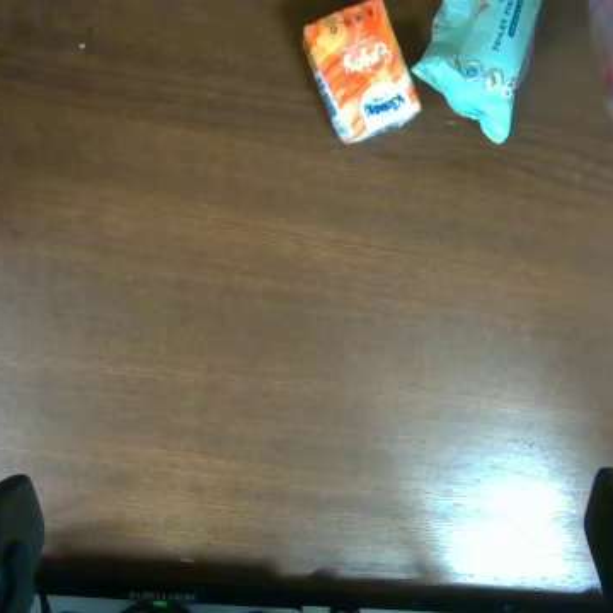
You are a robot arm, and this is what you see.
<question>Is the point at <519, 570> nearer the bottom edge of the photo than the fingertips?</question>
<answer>yes</answer>
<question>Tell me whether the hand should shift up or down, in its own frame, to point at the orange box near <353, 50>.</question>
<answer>up</answer>
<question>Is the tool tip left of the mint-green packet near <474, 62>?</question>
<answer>yes</answer>
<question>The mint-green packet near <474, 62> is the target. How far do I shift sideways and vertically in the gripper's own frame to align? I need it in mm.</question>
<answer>96 millimetres right and 59 millimetres up</answer>
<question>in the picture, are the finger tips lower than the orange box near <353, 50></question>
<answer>yes</answer>
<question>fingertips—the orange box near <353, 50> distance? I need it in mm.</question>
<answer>314 millimetres</answer>
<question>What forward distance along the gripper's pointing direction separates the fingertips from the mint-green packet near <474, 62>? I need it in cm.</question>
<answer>29.9 centimetres</answer>
